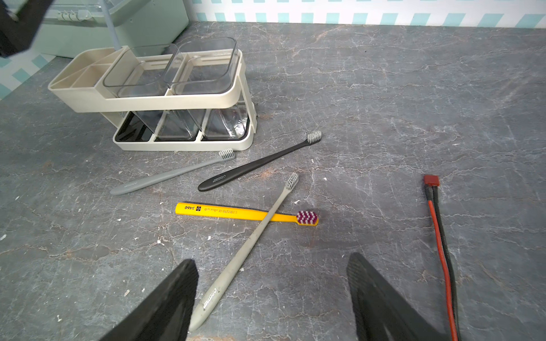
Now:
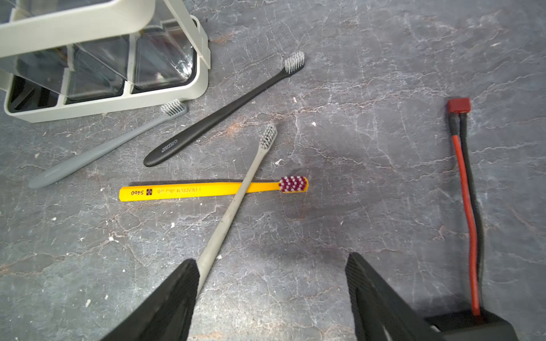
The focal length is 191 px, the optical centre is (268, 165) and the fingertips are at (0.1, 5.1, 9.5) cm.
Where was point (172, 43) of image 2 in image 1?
[238, 115]
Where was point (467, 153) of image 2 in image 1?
[440, 215]
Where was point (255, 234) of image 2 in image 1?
[273, 255]
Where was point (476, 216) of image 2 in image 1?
[449, 264]
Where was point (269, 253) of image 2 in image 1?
[282, 272]
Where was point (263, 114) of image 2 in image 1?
[288, 167]
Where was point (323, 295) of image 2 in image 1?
[324, 317]
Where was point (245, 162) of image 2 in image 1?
[271, 198]
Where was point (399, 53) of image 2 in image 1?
[387, 141]
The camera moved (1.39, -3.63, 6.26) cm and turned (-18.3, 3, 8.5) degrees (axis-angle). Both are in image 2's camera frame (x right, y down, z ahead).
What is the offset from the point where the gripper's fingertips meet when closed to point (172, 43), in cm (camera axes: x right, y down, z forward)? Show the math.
Match in image 1: (238, 115)
Lens distortion: small
With the camera's turn undone = (238, 115) rotated by (18.3, -3, -8.5) degrees = (209, 47)
Parallax in x = 209 − 172 = 37 px
Pixels from centre = 209 − 268 = -59 px
Depth = (focal length × move right − pixels from centre × move ahead) / parallax = (191 × 1.39 − (-59) × 6.26) / 37 = (265.49 − (-369.34)) / 37 = 634.83 / 37 = 17.2 cm
Right of the camera ≈ -8.7 cm
Down from the camera ≈ -10.2 cm
From the fingertips = (right, down, depth) − fingertips = (-8.7, -10.2, 17.2) − (0.1, 5.1, 9.5) = (-8.8, -15.3, 7.7) cm
Is that point where the fingertips would close? no
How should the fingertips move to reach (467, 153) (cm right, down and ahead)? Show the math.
Match in image 1: (440, 215)
Lens distortion: small
With the camera's turn undone = (440, 215) rotated by (18.3, -3, -8.5) degrees = (422, 129)
Parallax in x = 422 − 467 = -45 px
Pixels from centre = 422 − 268 = 154 px
Depth = (focal length × move right − pixels from centre × move ahead) / parallax = (191 × 1.39 − 154 × 6.26) / (-45) = (265.49 − 964.04) / (-45) = -698.55 / (-45) = 15.5 cm
Right of the camera ≈ 16.2 cm
Down from the camera ≈ -0.8 cm
From the fingertips = (right, down, depth) − fingertips = (16.2, -0.8, 15.5) − (0.1, 5.1, 9.5) = (16.1, -5.9, 6.0) cm
Is that point where the fingertips would close? no
